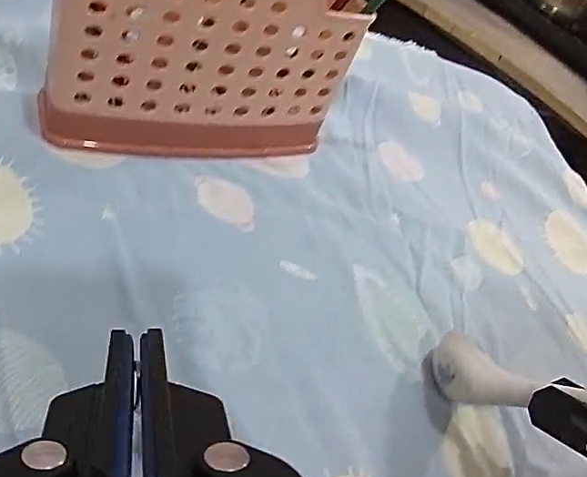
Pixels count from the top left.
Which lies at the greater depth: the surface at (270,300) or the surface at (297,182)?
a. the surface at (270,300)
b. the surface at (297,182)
b

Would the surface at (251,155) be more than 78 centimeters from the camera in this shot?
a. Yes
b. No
b

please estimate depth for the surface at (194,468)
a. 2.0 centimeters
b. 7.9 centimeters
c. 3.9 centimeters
b

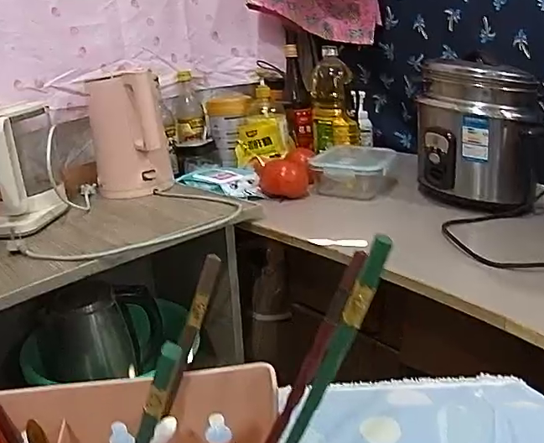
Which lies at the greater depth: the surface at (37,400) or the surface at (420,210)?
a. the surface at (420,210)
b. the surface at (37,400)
a

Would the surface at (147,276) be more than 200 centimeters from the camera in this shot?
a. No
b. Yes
a

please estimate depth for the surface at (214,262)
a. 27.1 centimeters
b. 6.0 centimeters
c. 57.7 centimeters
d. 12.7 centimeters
a

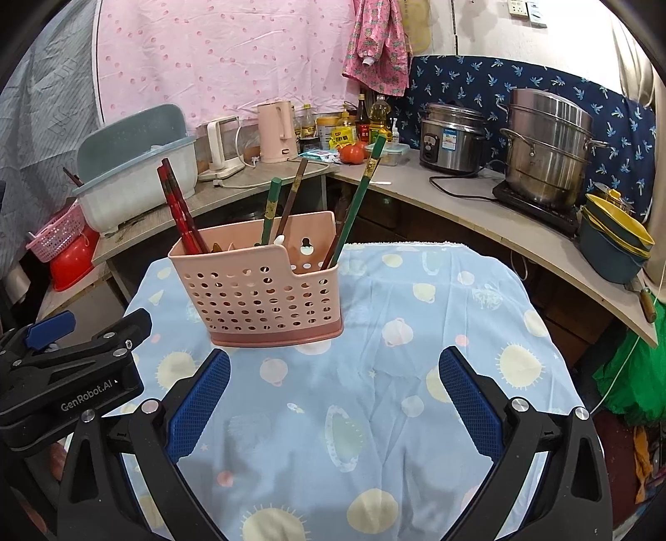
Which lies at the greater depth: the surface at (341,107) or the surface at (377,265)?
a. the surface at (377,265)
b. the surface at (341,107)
b

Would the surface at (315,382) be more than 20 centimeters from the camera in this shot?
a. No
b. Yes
b

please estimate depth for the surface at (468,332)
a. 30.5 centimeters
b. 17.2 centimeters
a

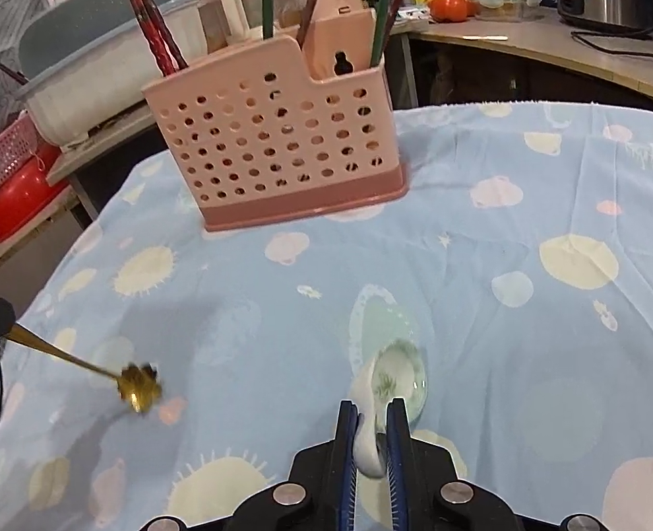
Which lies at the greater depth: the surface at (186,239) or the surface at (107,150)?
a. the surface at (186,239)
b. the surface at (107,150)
b

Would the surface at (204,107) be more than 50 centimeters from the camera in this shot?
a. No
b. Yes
a

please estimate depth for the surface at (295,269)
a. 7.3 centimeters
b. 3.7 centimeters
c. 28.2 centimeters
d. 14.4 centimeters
c

